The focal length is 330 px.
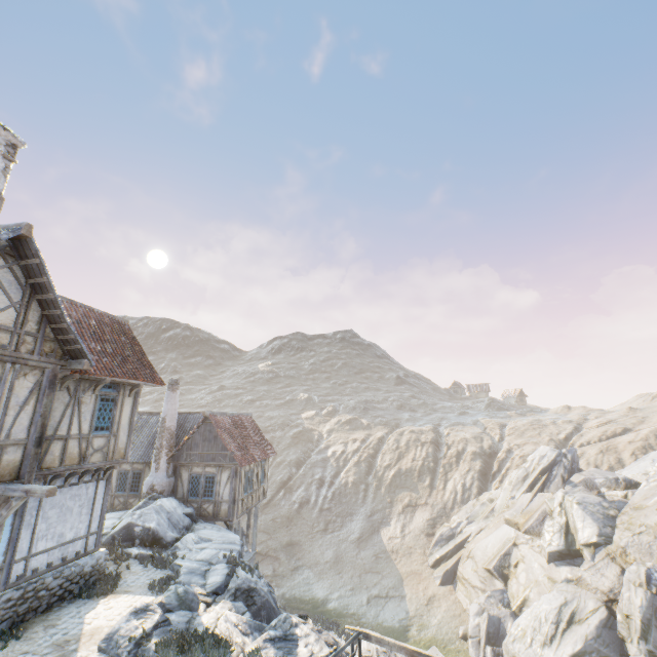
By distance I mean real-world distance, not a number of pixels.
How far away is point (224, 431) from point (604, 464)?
134 ft

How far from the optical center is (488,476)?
43.1 meters

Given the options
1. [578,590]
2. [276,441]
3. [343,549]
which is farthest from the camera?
[276,441]

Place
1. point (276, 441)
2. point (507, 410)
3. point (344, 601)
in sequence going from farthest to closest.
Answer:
point (507, 410) > point (276, 441) > point (344, 601)

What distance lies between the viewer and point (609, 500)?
2398cm

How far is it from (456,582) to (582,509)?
12.4 metres

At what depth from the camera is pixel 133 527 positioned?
49.1 ft

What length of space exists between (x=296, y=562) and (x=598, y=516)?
26.7 m

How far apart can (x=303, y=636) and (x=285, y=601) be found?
25249 millimetres

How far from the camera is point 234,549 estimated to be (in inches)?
555

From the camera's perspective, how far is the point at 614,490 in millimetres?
24844

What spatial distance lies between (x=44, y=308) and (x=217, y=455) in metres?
13.7

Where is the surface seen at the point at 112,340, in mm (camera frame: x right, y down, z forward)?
(-8773, 479, 13336)

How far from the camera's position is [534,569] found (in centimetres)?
2366

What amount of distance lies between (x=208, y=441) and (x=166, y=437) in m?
2.58

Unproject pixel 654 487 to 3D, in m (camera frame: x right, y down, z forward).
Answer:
(21.94, 10.67, 22.11)

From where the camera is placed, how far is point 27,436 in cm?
821

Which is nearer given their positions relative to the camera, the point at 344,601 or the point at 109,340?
the point at 109,340

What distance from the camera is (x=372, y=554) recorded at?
3366cm

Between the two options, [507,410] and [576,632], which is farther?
[507,410]

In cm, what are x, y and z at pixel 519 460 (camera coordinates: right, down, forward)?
(2470, 1702, 4238)

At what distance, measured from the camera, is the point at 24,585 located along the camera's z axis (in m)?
9.41
